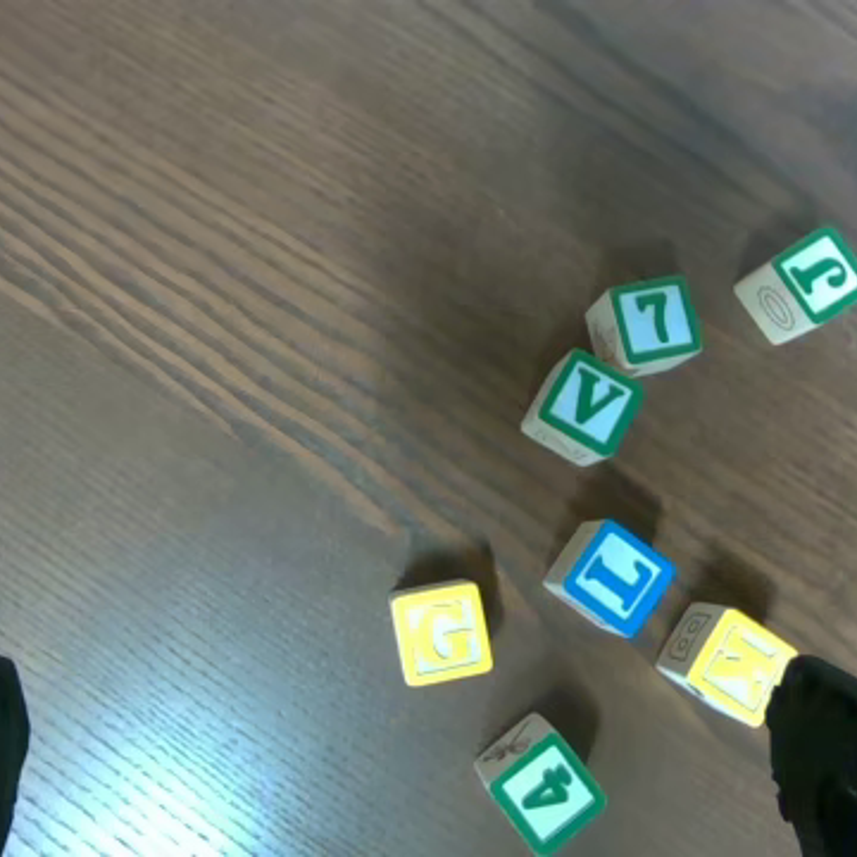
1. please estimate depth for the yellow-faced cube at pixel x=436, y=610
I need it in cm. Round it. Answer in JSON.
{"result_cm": 26}
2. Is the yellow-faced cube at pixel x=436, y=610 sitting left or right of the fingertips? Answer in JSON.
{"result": "right"}
